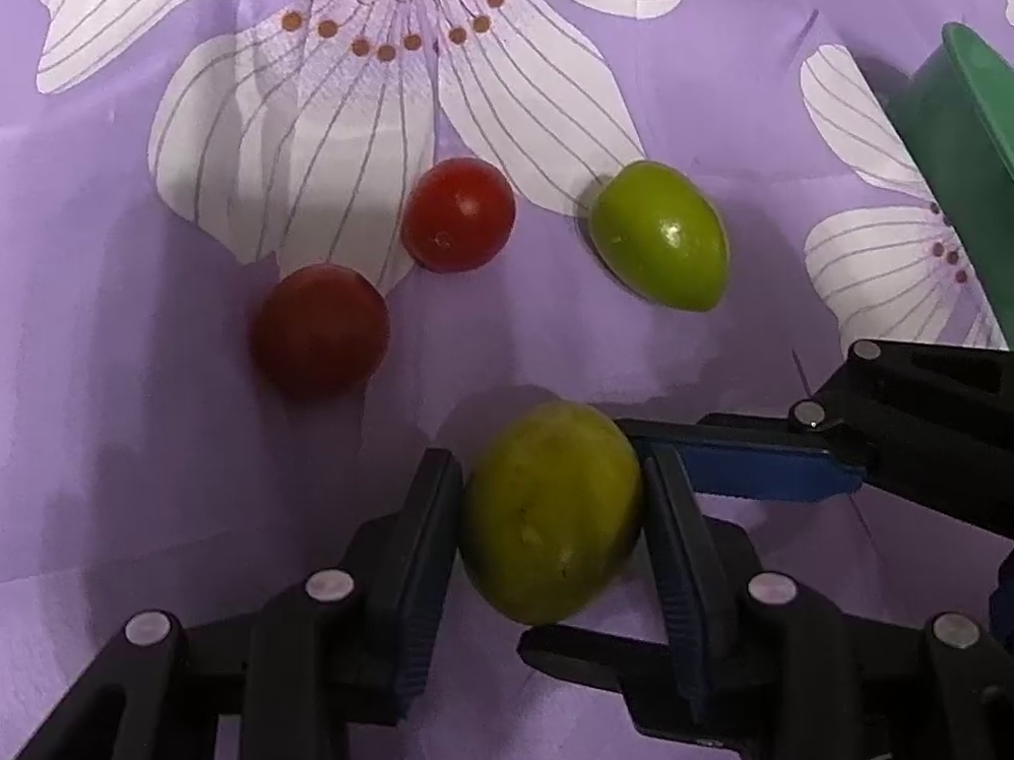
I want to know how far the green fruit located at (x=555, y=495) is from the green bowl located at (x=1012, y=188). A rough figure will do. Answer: 0.23 m
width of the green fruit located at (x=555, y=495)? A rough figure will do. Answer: 0.03 m
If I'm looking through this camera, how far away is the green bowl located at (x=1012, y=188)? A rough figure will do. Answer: 0.21 m
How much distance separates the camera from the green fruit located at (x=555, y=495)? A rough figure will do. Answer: 0.10 m
